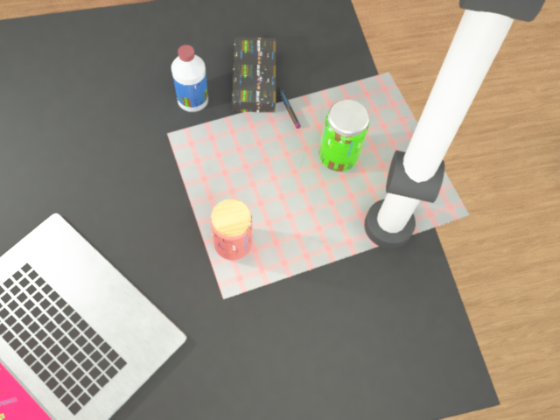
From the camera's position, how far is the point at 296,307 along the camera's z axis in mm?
1010

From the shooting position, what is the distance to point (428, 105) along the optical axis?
2.510 feet

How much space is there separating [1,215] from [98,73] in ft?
1.197

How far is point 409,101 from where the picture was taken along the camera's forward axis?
2292 mm

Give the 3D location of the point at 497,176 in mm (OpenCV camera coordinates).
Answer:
(827, -128, 2158)

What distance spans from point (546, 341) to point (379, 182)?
113.7cm

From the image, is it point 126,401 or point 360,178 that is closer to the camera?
point 126,401

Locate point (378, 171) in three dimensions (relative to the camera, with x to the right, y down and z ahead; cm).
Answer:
(19.8, -7.8, 113.9)

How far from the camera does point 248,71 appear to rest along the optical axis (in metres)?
1.189

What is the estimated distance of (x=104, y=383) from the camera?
92.7cm

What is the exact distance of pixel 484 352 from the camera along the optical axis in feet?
6.109

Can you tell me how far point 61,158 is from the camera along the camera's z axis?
1120 millimetres

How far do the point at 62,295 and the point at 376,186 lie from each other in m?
0.616

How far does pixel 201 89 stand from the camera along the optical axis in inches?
44.64

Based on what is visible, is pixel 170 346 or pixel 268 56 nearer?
pixel 170 346

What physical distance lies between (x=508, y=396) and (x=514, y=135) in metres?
1.012
